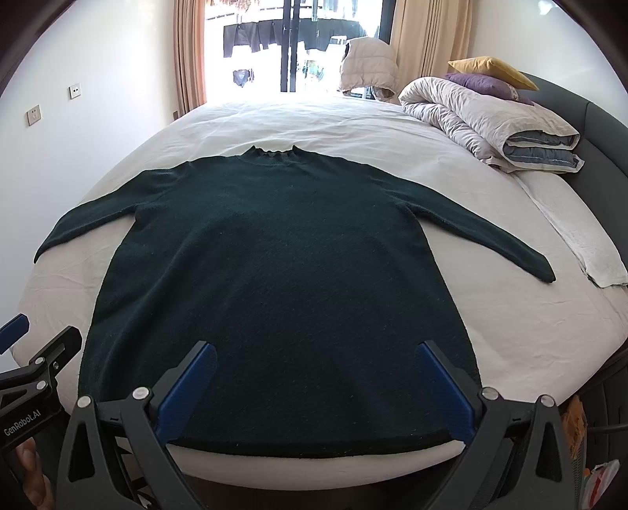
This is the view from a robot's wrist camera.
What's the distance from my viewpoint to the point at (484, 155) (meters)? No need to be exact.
0.68 metres

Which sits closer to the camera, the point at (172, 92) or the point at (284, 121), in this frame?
the point at (284, 121)

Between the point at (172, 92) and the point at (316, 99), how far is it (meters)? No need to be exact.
1.56 metres

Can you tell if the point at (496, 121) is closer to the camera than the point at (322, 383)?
no

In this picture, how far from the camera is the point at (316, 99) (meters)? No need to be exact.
1.06 metres

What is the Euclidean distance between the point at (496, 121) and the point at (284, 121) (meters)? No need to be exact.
0.79 metres

